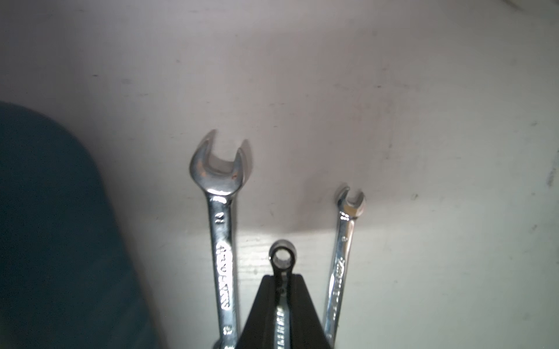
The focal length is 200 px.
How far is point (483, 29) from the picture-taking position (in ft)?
0.317

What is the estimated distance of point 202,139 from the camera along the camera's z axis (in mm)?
101

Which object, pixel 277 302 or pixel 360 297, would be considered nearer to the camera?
pixel 277 302

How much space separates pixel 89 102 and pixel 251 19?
0.285 feet

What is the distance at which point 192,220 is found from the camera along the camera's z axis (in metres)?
0.111

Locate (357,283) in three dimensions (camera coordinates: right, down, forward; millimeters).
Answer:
(50, 64, 123)

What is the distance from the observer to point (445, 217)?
0.115m

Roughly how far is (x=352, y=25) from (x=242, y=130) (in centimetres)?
7.1

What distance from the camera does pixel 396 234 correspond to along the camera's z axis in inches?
4.61

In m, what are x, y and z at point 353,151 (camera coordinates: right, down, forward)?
(0.041, -0.011, 0.106)

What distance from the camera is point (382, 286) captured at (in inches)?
4.89

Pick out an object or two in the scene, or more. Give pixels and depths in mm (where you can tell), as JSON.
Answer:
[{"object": "larger wrench", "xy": [223, 241], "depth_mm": 111}, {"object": "small wrench", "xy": [282, 260]}]

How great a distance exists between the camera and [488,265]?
12.3 cm

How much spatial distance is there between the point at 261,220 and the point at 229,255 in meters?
0.026

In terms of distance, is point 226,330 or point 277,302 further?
point 226,330

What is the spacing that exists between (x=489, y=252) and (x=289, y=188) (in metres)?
0.131

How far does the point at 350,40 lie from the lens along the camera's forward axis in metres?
0.095
